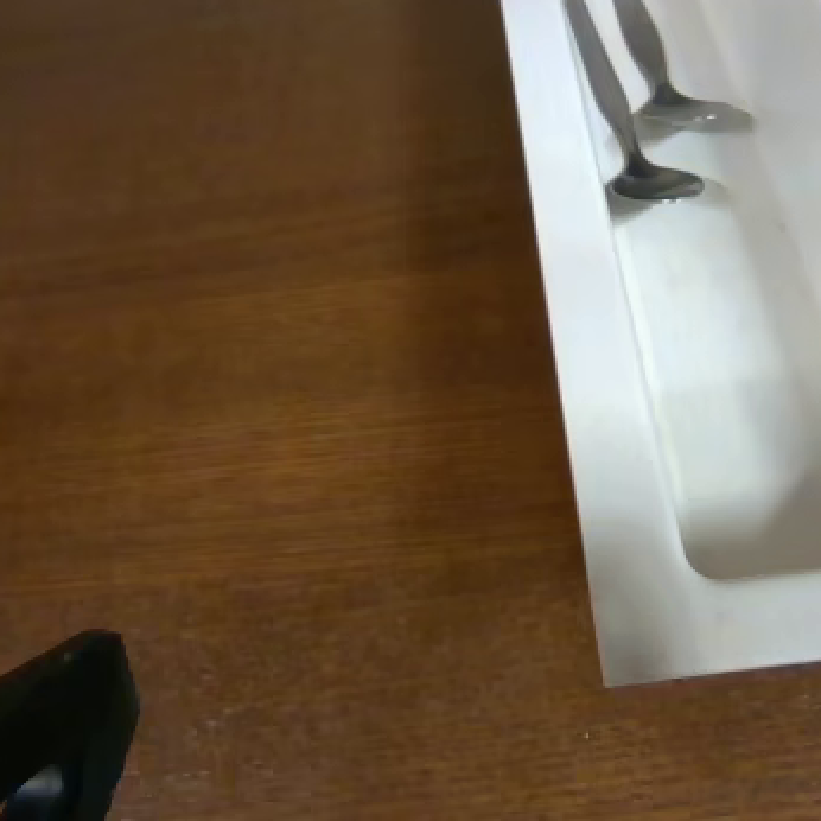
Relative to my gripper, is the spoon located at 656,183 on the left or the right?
Right.
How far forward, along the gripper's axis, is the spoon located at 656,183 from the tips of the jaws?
18 cm.
